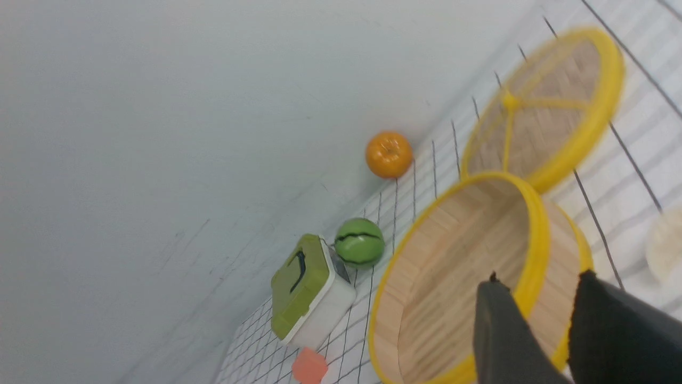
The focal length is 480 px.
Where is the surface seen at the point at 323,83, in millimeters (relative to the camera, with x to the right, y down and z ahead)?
(-47, -195, 804)

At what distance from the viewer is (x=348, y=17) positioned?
2.404ft

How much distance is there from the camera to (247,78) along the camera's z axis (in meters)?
0.813

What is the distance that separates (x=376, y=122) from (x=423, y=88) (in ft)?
0.326

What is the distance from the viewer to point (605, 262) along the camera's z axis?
1.271ft

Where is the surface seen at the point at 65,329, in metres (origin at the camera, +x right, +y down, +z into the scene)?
(-0.768, 0.346, 1.307)

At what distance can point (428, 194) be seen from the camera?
704 millimetres

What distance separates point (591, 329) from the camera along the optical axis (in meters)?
0.098

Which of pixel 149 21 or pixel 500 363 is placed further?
pixel 149 21

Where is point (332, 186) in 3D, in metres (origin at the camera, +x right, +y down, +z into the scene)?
(-0.037, -0.028, 0.933)

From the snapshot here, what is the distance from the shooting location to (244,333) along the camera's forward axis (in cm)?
112.2

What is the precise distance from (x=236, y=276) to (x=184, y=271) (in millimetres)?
120

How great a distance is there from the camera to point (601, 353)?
95 millimetres

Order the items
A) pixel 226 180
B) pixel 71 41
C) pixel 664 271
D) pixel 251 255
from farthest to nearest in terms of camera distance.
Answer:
1. pixel 251 255
2. pixel 226 180
3. pixel 71 41
4. pixel 664 271

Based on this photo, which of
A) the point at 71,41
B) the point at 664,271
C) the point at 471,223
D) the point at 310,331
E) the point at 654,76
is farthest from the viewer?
the point at 71,41

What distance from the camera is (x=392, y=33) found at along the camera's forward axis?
2.431ft

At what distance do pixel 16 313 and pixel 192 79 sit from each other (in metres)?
0.912

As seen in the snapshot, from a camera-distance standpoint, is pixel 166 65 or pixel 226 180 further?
pixel 226 180

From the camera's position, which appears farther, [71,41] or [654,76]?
[71,41]

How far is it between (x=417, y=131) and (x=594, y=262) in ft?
1.575

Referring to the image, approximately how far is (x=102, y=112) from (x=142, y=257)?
1.198ft

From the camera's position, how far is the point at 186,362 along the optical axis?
133.5 centimetres

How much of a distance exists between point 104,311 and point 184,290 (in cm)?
25.0
